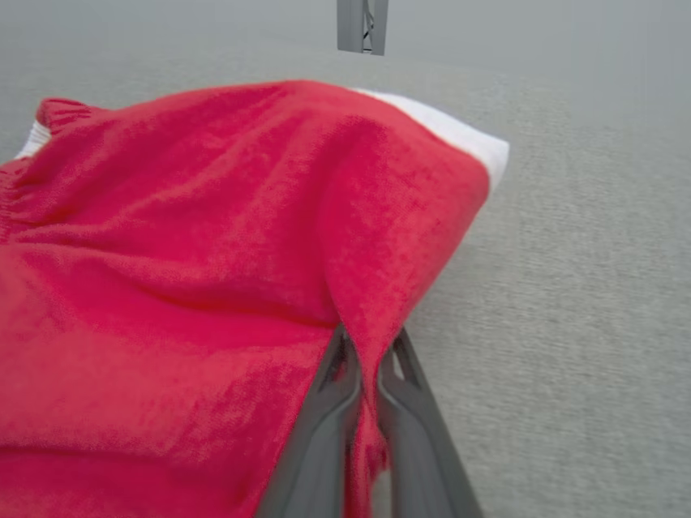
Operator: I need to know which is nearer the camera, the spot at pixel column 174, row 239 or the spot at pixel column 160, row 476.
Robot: spot at pixel column 160, row 476
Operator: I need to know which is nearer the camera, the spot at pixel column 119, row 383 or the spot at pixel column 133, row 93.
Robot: spot at pixel column 119, row 383
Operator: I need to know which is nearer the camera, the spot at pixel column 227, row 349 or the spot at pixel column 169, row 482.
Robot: spot at pixel column 169, row 482
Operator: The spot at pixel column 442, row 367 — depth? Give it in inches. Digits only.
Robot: 4.7
